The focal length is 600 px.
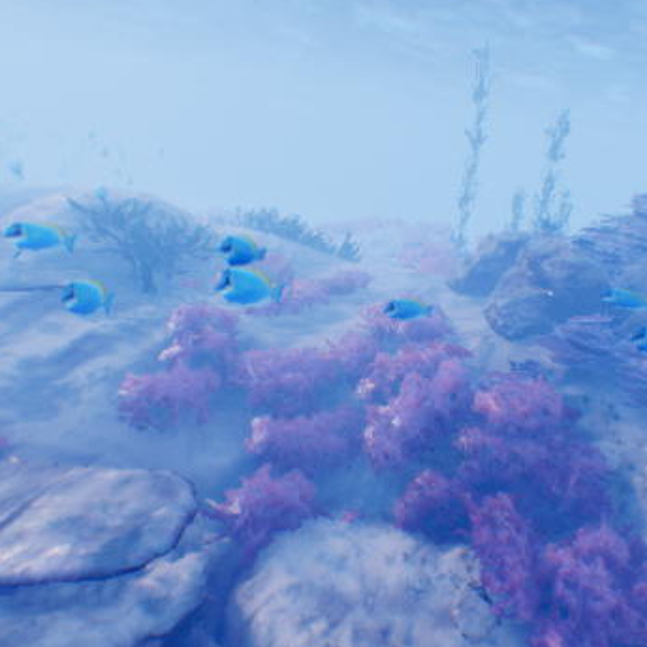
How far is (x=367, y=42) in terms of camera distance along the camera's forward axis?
36870 mm

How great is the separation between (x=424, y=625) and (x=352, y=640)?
952 mm

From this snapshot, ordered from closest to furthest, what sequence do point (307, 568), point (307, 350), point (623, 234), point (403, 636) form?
point (403, 636) < point (307, 568) < point (307, 350) < point (623, 234)

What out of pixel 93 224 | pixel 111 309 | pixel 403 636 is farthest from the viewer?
pixel 93 224

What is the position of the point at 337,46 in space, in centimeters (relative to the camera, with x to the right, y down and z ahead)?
(114, -1826, 3955)

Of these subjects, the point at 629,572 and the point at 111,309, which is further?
the point at 111,309

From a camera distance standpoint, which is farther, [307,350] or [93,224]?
[93,224]

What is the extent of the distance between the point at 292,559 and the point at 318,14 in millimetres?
31165

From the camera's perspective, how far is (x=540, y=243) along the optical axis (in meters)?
12.6

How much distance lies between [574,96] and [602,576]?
42.8 meters

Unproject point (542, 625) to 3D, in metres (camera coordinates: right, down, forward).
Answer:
(2.68, 3.65, 7.06)

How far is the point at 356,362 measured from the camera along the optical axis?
11.8 metres

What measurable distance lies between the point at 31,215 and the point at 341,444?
10.0 meters

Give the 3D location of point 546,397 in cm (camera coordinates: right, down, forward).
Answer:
(361, 119, 931)

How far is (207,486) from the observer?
9.45 meters

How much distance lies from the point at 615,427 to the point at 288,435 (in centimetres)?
543

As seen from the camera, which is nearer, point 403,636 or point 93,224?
point 403,636

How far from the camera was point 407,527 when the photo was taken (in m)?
8.81

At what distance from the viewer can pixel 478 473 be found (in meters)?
9.09

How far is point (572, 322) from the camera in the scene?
1048 centimetres

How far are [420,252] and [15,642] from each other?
18.1 metres

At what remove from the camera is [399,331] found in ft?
41.3

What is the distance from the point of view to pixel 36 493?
7.33 m
